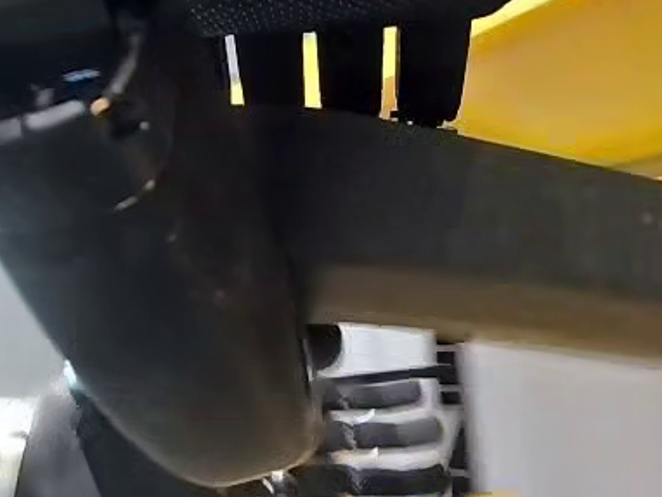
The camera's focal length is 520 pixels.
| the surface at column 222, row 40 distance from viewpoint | 3 in |
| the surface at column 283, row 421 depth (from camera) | 4 in |
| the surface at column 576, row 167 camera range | 4 in |
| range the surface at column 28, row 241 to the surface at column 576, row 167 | 4 in |
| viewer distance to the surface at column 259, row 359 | 3 in |
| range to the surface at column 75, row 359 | 3 in |
